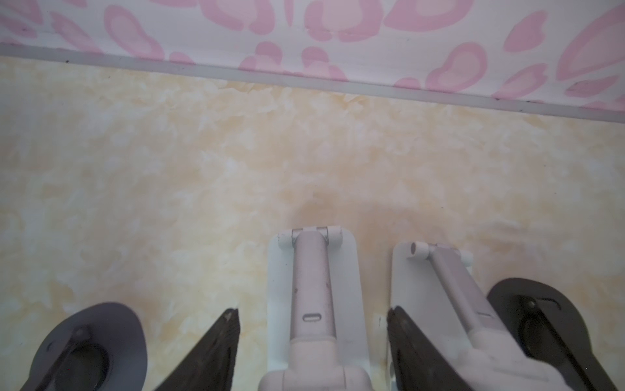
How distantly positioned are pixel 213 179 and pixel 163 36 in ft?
0.592

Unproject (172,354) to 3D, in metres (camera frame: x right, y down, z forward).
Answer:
(-0.106, 0.114, 0.168)

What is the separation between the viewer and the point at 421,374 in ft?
0.216

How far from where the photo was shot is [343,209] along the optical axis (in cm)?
20.7

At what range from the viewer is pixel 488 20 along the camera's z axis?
199 millimetres

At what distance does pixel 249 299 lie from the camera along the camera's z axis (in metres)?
0.181

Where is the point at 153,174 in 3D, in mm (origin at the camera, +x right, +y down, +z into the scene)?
(-154, -20, 215)

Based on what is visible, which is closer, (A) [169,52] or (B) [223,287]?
(B) [223,287]

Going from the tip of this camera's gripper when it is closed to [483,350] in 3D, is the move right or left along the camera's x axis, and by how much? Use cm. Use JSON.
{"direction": "right", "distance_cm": 8.3}

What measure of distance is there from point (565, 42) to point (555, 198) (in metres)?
0.138

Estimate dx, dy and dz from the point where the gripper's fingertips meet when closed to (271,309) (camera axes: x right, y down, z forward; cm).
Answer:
(-2.7, 2.3, 5.9)

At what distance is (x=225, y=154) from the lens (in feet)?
0.730

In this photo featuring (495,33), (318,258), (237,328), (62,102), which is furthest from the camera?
(62,102)

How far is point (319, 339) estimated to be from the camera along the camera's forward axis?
0.093 m

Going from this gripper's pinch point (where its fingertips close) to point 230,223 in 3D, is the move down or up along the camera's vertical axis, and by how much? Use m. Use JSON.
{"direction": "up", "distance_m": 0.028}

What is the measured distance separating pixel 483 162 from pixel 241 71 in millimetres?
288

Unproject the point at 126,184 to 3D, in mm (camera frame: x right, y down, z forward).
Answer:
(-177, -10, 211)

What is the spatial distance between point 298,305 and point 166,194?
0.568 feet

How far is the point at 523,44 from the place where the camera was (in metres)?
0.214

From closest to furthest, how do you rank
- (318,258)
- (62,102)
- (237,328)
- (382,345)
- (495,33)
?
(237,328)
(318,258)
(382,345)
(495,33)
(62,102)

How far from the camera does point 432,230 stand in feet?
0.661

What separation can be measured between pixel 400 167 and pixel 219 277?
19.5 centimetres

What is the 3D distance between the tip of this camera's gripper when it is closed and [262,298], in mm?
99

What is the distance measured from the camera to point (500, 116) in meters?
0.242

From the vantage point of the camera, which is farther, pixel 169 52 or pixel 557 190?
pixel 169 52

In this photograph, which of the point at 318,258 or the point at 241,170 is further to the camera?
the point at 241,170

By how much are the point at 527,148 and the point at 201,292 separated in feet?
1.134
